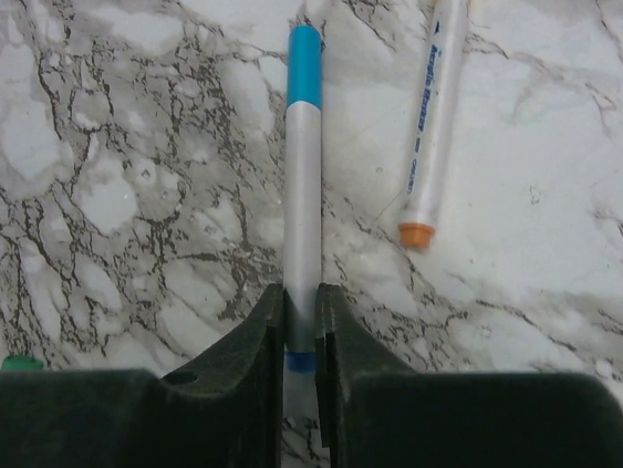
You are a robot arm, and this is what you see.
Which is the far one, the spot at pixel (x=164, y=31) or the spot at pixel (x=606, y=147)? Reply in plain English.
The spot at pixel (x=164, y=31) sits farther back.
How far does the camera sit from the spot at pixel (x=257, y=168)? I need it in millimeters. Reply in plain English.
It's 164 millimetres away.
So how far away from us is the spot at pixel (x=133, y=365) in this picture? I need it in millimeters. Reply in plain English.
It's about 160 millimetres away.
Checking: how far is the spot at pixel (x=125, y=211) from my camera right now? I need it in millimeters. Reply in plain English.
The depth is 168 millimetres.
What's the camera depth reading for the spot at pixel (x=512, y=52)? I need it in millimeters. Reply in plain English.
I'd say 159 millimetres.
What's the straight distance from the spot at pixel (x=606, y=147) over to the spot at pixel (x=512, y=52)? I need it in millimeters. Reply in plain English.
48 millimetres or so.
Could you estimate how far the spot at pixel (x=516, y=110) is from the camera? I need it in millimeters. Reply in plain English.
The camera is 156 millimetres from the spot at pixel (x=516, y=110).
